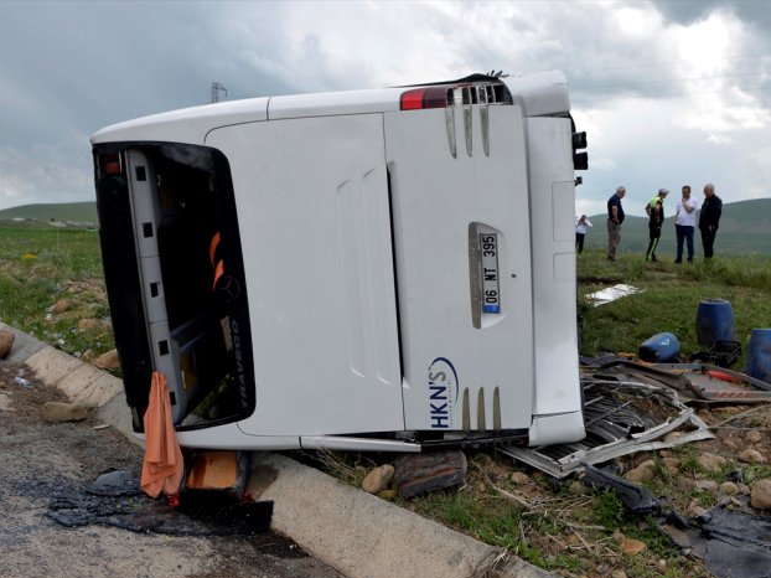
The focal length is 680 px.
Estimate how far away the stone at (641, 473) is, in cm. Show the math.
Opposite edges: (626, 479), (654, 461)
Actual size ≈ 18.1 cm
Size in pixels = √((654 − 626)² + (479 − 461)²) = 33 px
Depth = focal length × actual size ÷ size in pixels = 680 × 18.1 ÷ 33 = 373.0 cm
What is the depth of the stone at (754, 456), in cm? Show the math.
Opposite edges: (738, 454), (766, 460)
Actual size ≈ 16.6 cm
Size in pixels = √((766 − 738)² + (460 − 454)²) = 29 px
Depth = focal length × actual size ÷ size in pixels = 680 × 16.6 ÷ 29 = 389.2 cm
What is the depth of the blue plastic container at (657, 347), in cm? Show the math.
Opposite edges: (638, 348), (681, 347)
Actual size ≈ 38.3 cm
Size in pixels = √((681 − 638)² + (348 − 347)²) = 43 px
Depth = focal length × actual size ÷ size in pixels = 680 × 38.3 ÷ 43 = 605.7 cm
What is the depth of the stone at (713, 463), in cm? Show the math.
Opposite edges: (696, 458), (724, 466)
Actual size ≈ 16.6 cm
Size in pixels = √((724 − 696)² + (466 − 458)²) = 29 px
Depth = focal length × actual size ÷ size in pixels = 680 × 16.6 ÷ 29 = 389.2 cm
